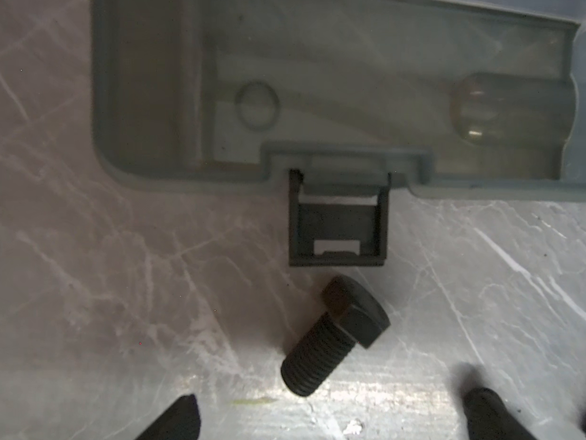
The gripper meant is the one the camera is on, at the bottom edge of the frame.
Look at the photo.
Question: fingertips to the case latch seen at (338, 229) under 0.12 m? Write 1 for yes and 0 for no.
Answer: 1

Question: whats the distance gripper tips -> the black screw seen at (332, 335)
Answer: 0.9 in

